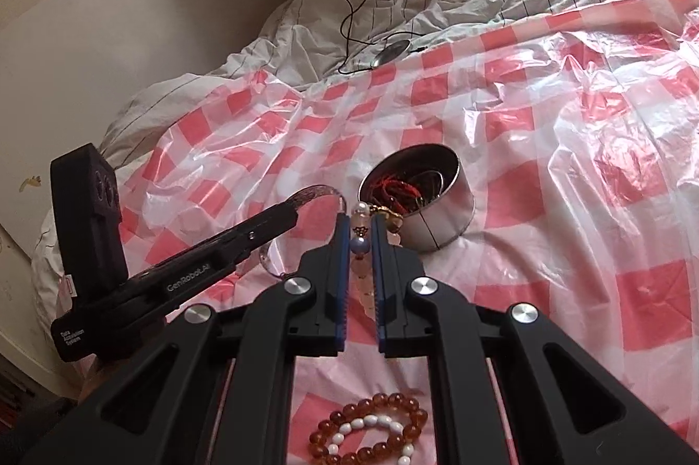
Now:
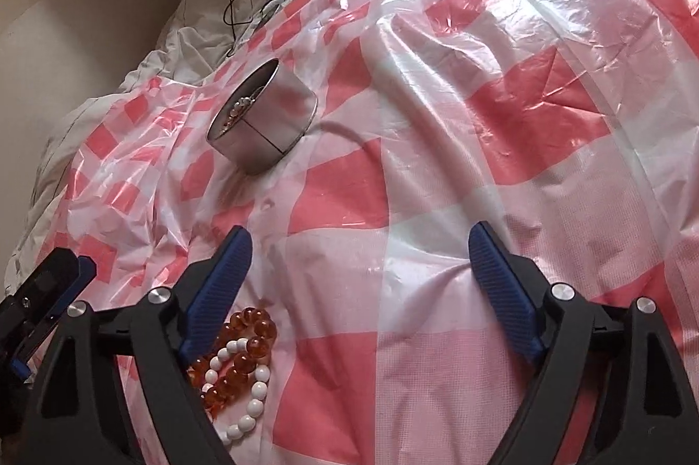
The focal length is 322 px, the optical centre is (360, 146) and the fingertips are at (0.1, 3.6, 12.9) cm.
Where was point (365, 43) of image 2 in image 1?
[543, 173]
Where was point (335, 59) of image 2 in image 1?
[502, 167]
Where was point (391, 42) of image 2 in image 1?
[568, 186]
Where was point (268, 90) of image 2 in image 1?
[452, 187]
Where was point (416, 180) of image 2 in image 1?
[573, 326]
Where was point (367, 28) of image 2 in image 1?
[542, 153]
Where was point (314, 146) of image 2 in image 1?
[481, 261]
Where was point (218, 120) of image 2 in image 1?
[370, 181]
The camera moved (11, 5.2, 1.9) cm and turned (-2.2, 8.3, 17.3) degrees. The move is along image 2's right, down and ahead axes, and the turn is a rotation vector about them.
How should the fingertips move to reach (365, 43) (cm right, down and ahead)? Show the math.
Match in image 1: (543, 173)
Lens distortion: too large to triangulate
Estimated depth ≈ 23.2 cm
Right of the camera ≈ 0.4 cm
Down from the camera ≈ -7.8 cm
Offset = (right, down, depth) - fingertips = (0.4, -7.8, 23.2) - (0.1, 3.6, 12.9) = (0.3, -11.4, 10.3) cm
Would the fingertips close on that exact spot? no
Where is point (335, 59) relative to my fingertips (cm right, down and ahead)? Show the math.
Match in image 1: (502, 167)
Lens distortion: too large to triangulate
Estimated depth ≈ 27.5 cm
Right of the camera ≈ -2.2 cm
Down from the camera ≈ -7.7 cm
Offset = (right, down, depth) - fingertips = (-2.2, -7.7, 27.5) - (0.1, 3.6, 12.9) = (-2.3, -11.3, 14.6) cm
Would the fingertips close on that exact spot? no
